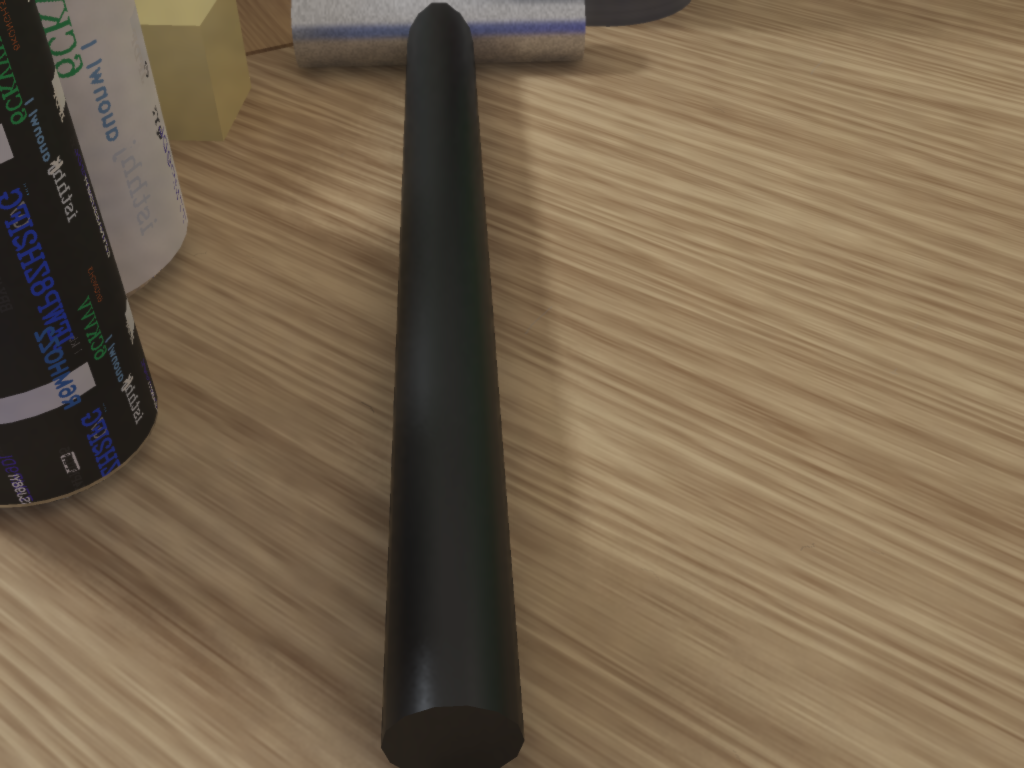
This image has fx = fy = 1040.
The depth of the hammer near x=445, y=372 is 23.5 cm.
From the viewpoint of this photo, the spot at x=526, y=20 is 39.1 cm away.
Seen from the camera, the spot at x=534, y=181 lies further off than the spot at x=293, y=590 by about 12.3 cm.
